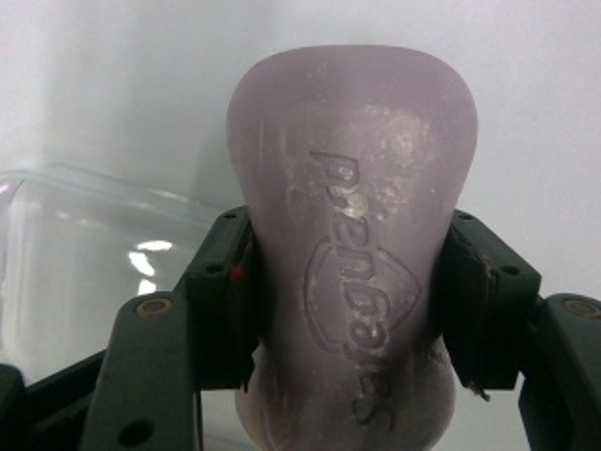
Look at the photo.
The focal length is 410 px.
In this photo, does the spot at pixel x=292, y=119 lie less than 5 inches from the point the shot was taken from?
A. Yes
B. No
A. Yes

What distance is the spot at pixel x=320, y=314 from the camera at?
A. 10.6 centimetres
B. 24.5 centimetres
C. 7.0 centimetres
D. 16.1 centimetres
C. 7.0 centimetres

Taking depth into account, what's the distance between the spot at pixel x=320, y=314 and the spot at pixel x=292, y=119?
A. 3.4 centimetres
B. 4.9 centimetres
A. 3.4 centimetres

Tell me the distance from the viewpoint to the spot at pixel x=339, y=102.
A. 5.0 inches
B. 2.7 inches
B. 2.7 inches

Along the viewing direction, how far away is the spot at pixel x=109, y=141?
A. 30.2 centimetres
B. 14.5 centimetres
B. 14.5 centimetres

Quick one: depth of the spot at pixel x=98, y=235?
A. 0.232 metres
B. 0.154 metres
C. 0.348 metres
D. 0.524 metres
B. 0.154 metres

